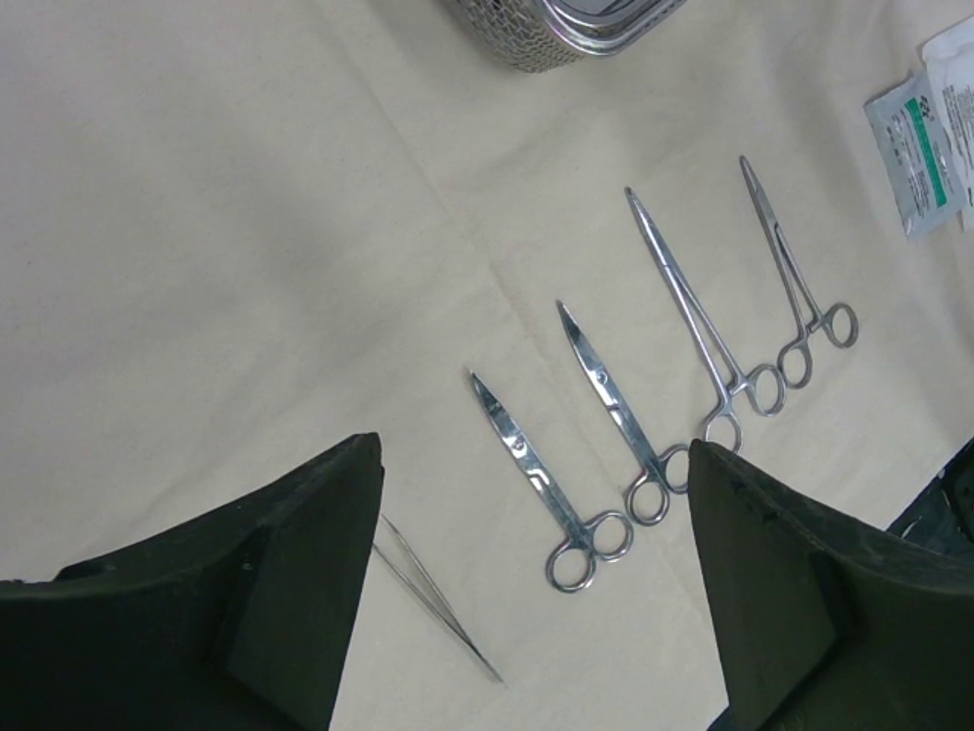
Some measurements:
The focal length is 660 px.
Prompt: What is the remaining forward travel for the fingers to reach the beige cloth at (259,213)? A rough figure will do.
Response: 13 centimetres

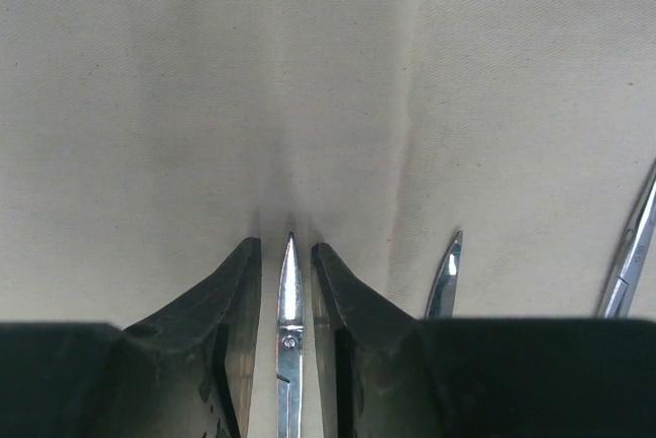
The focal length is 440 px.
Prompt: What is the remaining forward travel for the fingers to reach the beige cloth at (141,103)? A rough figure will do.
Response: 2 centimetres

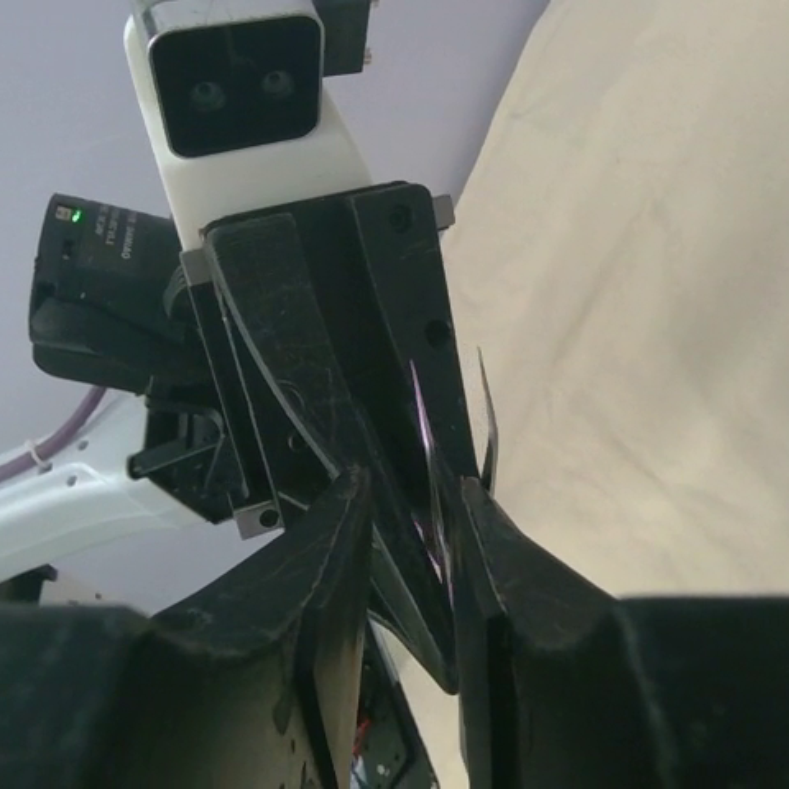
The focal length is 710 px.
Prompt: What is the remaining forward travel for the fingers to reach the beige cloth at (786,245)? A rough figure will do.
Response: 24 centimetres

